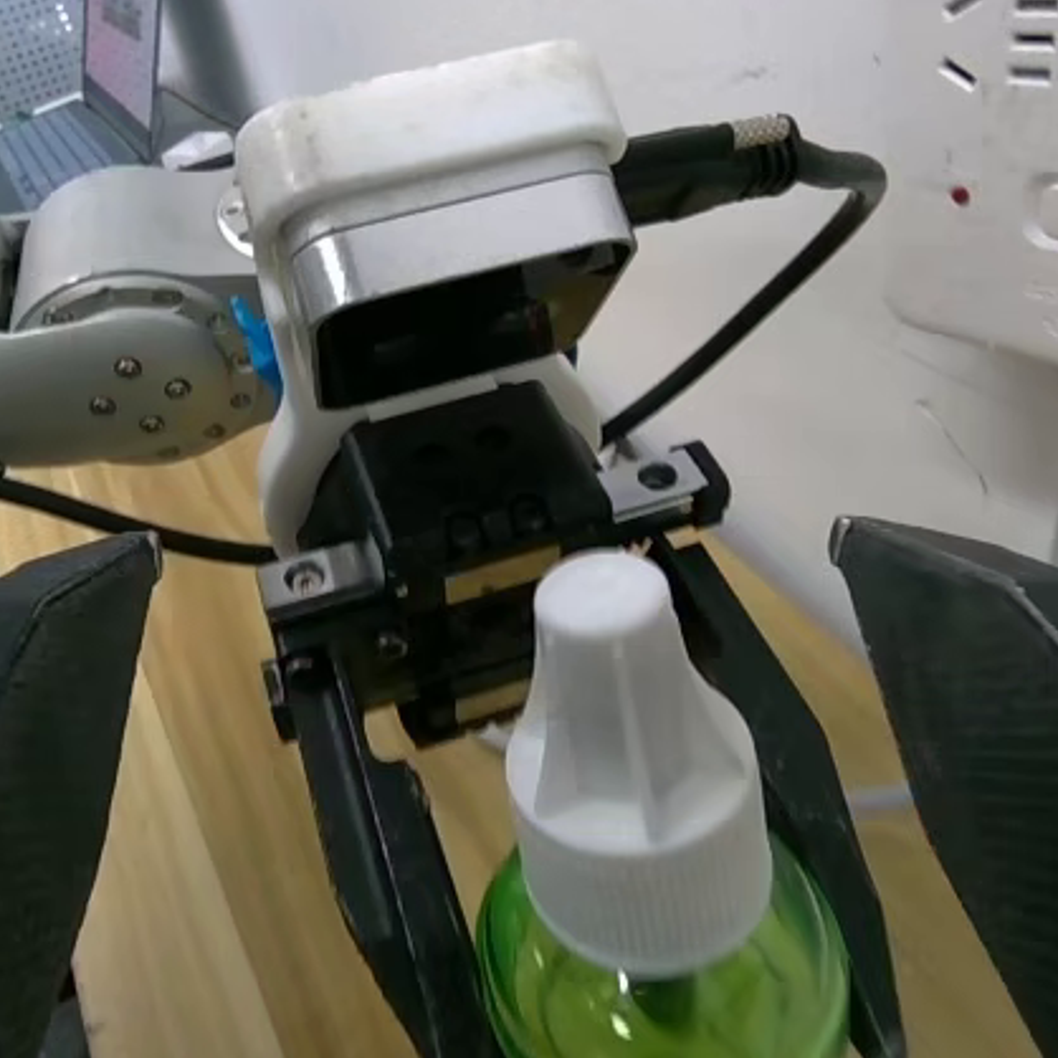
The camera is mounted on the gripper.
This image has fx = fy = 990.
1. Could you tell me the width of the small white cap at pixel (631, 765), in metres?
About 0.025 metres, judging by the image.
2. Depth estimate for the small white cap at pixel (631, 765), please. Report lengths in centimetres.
About 9.6 centimetres.
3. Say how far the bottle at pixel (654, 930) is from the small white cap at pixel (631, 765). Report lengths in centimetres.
Just about 1.8 centimetres.
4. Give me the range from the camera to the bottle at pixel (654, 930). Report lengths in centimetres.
The depth is 9.9 centimetres.
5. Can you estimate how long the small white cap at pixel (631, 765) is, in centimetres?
Around 4.5 centimetres, longest side.
